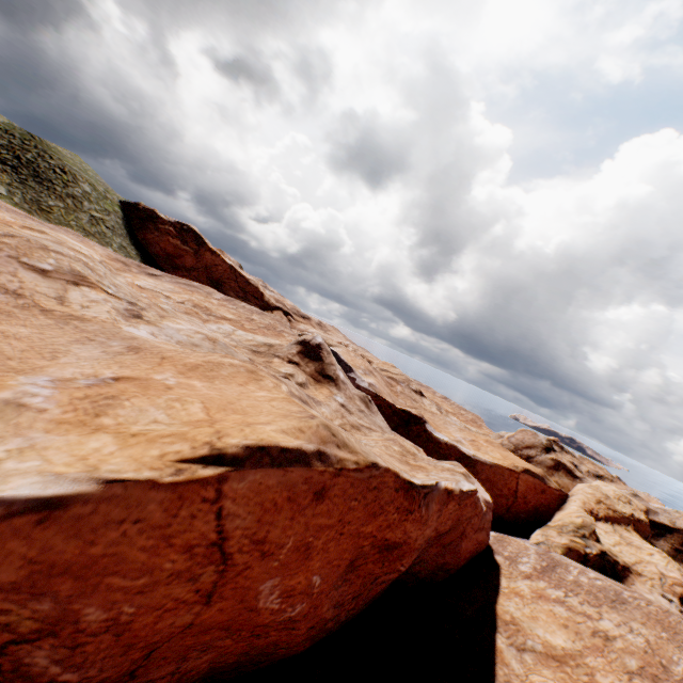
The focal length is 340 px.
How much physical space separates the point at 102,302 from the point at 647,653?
2742cm

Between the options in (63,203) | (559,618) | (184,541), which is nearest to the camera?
(184,541)

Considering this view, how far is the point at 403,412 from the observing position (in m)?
31.7

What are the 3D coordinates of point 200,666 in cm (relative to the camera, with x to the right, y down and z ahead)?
(-366, 840, 883)

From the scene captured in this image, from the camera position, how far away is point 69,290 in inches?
558

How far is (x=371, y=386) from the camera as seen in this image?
33.6m

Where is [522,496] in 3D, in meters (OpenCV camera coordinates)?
(16.27, 13.97, 30.72)

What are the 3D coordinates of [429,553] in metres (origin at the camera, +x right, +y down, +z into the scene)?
(4.40, 10.58, 17.06)

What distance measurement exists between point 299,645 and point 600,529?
98.0ft

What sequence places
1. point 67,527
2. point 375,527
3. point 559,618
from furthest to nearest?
point 559,618 > point 375,527 > point 67,527

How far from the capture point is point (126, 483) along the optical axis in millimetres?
5449

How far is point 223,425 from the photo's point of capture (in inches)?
311

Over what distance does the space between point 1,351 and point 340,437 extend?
900 centimetres

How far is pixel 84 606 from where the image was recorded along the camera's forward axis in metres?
5.57

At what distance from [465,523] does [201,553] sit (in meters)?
15.5

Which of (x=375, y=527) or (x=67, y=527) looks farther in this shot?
(x=375, y=527)

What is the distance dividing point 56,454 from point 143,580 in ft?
8.67

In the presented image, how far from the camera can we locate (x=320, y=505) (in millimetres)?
8094

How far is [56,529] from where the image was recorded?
4.86 metres

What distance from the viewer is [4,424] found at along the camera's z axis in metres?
6.13

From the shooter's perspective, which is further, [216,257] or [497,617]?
[216,257]

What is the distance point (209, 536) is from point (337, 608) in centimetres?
747

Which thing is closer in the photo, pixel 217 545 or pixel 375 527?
pixel 217 545
